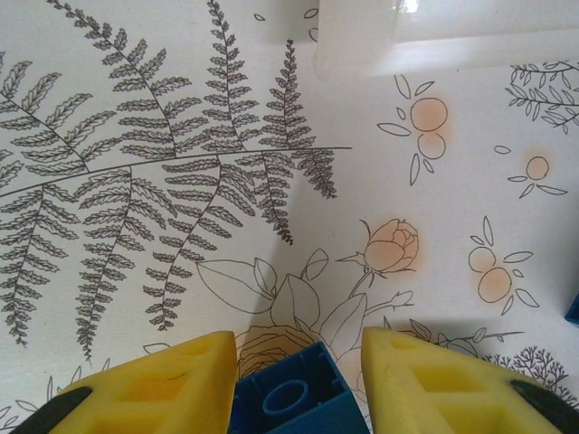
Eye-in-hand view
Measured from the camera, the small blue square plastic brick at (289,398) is 0.088 m away.
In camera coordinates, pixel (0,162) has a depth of 0.097 m.
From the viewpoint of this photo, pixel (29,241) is 0.099 m away.
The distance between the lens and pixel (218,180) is 0.105 m.
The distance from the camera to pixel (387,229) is 0.113 m.
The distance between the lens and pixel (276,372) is 0.095 m.
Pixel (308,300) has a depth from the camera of 0.110 m.
